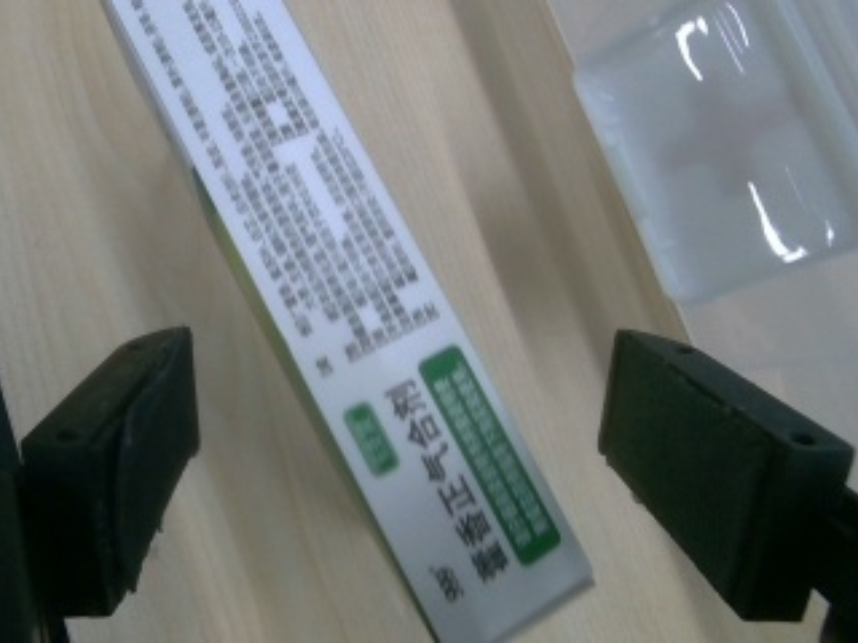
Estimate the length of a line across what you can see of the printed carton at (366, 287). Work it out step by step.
Real span ≈ 2.6 cm
Opposite edges: (279, 333), (422, 259)
Span in the image = √((422 − 279)² + (333 − 259)²) = 161 px
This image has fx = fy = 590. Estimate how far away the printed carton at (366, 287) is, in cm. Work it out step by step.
Depth = focal length × real span ÷ span in the image = 590 × 2.6 ÷ 161 = 9.5 cm
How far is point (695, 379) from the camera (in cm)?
8.0
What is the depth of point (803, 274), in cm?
20.9
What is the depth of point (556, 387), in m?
0.193
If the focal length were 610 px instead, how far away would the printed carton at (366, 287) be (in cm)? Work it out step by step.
Depth = focal length × real span ÷ span in the image = 610 × 2.6 ÷ 161 = 9.9 cm
